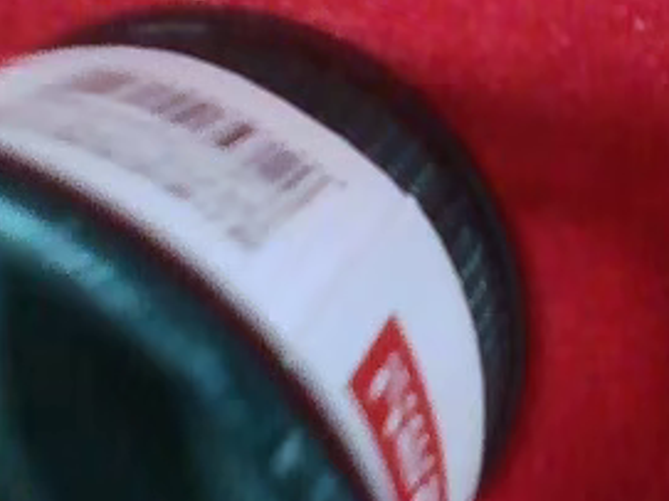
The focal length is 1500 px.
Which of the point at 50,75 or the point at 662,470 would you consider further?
the point at 662,470

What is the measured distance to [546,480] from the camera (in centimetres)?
19.7

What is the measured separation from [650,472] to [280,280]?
0.089m

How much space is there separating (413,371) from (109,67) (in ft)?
0.136

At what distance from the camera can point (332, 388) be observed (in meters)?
0.116

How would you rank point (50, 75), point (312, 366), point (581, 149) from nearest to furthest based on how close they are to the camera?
1. point (312, 366)
2. point (50, 75)
3. point (581, 149)

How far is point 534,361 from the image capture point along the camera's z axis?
0.194 m

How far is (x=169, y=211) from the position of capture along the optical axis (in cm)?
11.9

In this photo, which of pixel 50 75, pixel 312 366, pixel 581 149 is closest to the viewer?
pixel 312 366

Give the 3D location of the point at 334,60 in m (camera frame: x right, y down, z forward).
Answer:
(0.000, -0.023, 0.185)

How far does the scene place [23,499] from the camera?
0.201m

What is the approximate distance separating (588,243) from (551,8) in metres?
0.029

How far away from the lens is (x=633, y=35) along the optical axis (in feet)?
0.597

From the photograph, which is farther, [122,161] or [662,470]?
[662,470]

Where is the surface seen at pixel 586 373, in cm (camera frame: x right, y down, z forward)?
(3.3, 1.6, 19.3)

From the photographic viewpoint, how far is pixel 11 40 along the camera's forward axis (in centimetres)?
19.9

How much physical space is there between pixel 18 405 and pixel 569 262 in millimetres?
75

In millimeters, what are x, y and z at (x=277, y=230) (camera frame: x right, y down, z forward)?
(-5, -2, 129)

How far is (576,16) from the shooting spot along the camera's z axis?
0.600 ft

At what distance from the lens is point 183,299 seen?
0.324 ft

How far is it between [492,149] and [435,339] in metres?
0.048

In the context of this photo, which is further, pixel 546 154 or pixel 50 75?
pixel 546 154
